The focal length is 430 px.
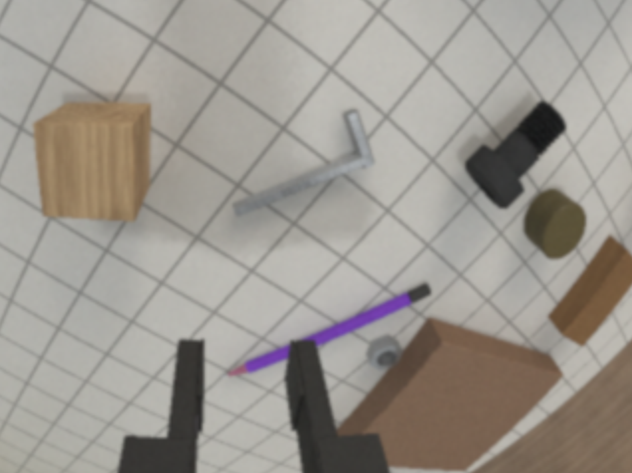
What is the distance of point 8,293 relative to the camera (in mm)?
200

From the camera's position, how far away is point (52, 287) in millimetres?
204

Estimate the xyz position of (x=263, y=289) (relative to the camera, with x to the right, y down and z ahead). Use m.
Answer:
(-0.028, 0.028, 0.228)

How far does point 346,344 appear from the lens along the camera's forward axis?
0.850 feet

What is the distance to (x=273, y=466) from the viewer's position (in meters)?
0.319

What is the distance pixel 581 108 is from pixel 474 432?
0.239 m

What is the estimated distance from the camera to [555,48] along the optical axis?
0.625 ft

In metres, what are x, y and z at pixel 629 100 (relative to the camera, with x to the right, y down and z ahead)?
(0.201, -0.082, 0.213)

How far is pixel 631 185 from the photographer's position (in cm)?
24.4

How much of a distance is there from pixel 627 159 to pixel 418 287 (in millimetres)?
170

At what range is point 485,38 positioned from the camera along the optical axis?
0.183 meters

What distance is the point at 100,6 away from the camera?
5.70 inches
